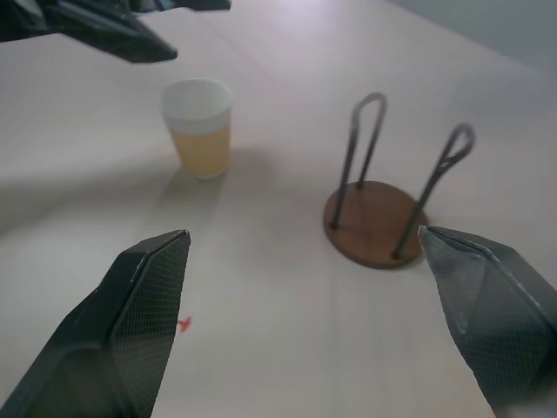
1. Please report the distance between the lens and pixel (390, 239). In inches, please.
~13.2 inches
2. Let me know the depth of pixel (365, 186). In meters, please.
~0.381 meters
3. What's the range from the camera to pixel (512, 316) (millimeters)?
~65 millimeters
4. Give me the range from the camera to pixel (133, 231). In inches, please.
~13.5 inches
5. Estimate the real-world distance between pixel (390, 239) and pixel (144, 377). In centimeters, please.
~30.0 centimeters
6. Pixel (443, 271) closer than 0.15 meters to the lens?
yes
